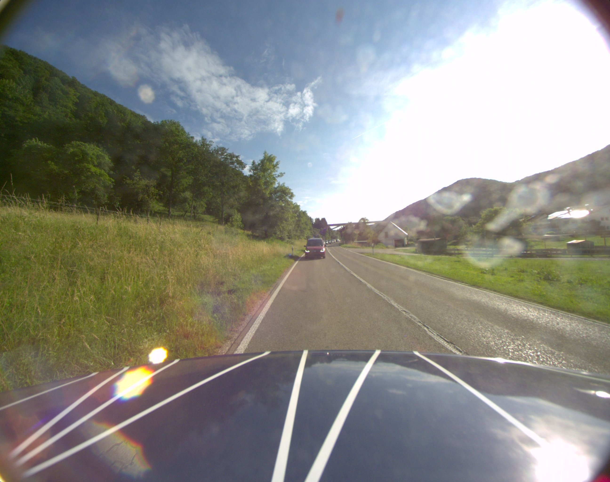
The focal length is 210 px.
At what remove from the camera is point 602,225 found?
2687 inches

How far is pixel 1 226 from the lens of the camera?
5.21m

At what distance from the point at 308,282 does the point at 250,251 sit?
27.4 ft

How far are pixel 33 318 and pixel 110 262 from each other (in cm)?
313

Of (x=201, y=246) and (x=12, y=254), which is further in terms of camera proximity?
(x=201, y=246)

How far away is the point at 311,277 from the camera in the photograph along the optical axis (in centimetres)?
960

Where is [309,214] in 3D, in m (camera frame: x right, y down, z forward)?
(0.89, -8.79, 65.89)

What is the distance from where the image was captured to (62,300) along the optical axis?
14.4 ft

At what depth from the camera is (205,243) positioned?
1340 centimetres

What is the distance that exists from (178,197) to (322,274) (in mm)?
47551

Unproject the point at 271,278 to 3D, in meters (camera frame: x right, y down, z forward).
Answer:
(-1.46, 1.50, 9.11)

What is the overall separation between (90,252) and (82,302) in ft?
8.02

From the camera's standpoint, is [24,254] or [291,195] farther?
[291,195]

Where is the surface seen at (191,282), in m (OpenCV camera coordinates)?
(-3.81, 1.29, 7.15)

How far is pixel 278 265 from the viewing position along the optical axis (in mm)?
13262

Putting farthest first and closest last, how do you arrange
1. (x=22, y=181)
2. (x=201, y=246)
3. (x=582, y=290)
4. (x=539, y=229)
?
1. (x=539, y=229)
2. (x=22, y=181)
3. (x=201, y=246)
4. (x=582, y=290)

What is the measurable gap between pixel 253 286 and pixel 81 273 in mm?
4205

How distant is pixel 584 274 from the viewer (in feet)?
34.6

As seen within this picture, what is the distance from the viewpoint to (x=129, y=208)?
41.2 meters

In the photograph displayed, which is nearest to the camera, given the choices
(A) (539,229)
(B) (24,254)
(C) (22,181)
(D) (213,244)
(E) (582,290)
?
(B) (24,254)

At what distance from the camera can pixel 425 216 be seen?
70023 mm

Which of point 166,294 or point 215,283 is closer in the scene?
point 166,294

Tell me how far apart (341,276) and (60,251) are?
9.00 metres
